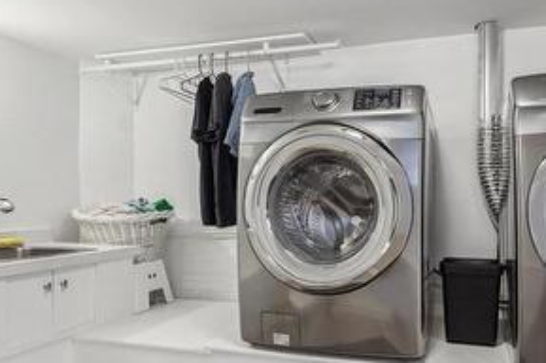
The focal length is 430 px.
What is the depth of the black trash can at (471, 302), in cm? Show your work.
Edges: (472, 258), (472, 345)
Real size ≈ 36.5 cm
Apparent size = 345 - 258 = 87 px
Distance from the camera = focal length × real size / apparent size = 430 × 36.5 / 87 = 180.4 cm
